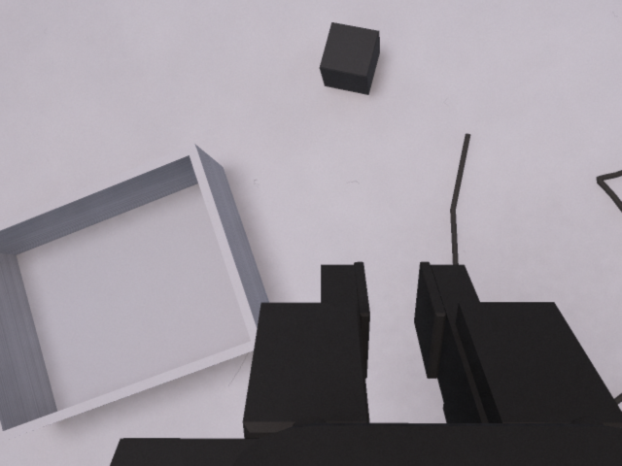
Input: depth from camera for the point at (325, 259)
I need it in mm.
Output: 390
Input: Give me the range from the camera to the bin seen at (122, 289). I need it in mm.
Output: 404
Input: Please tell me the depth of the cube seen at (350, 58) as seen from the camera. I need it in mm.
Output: 371
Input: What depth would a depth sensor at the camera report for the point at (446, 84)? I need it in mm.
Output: 394
